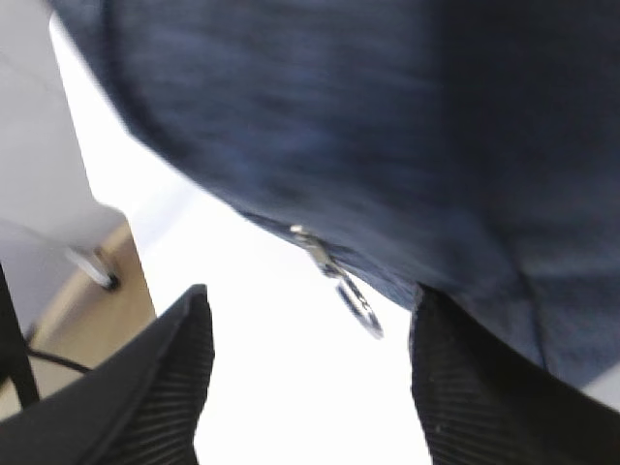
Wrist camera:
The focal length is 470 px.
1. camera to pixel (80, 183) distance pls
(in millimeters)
1539 millimeters, roughly.
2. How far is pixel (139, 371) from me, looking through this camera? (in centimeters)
Its depth is about 8 centimeters.
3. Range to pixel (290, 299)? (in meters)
Maybe 0.25 meters.
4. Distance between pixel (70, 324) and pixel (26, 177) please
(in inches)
Just about 23 inches.
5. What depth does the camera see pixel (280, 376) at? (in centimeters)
Around 23 centimeters.
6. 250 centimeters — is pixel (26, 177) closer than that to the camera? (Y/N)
Y
